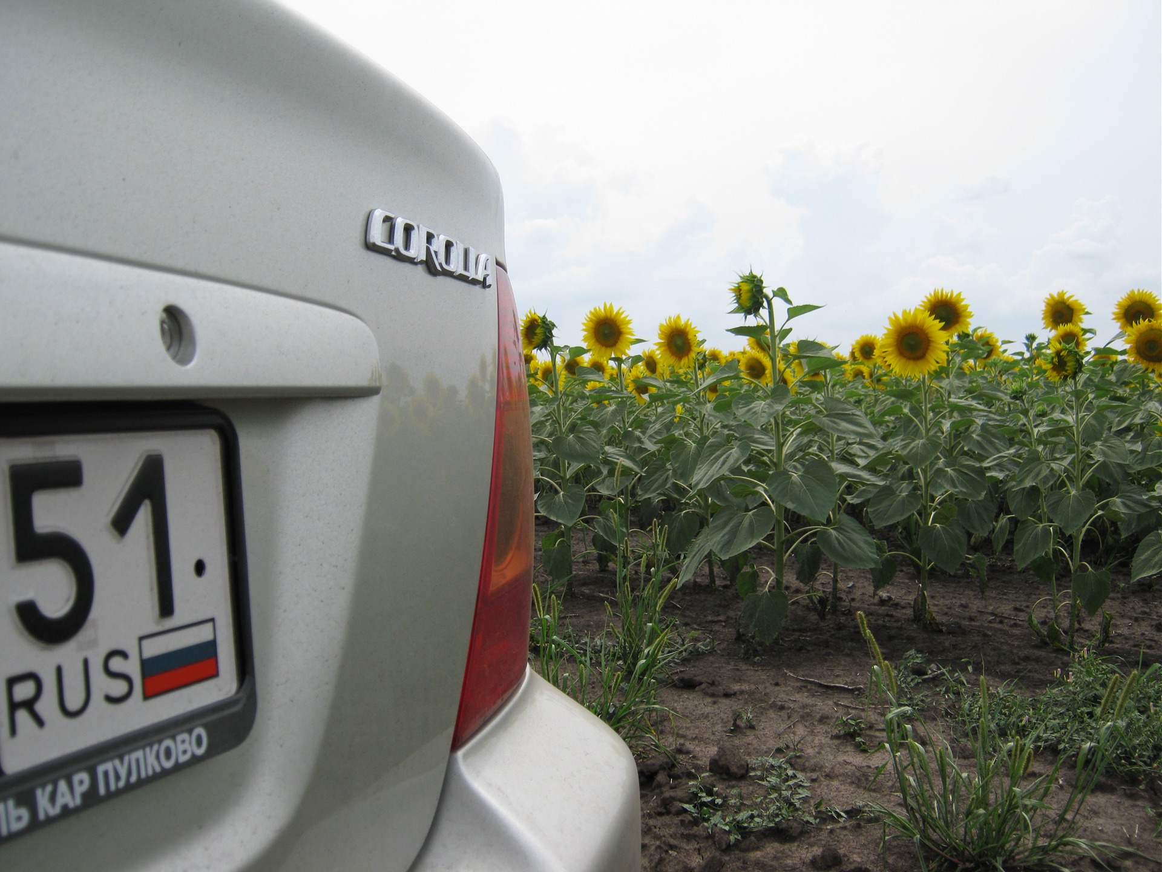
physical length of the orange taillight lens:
0.340 metres.
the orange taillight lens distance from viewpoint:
0.780 metres.
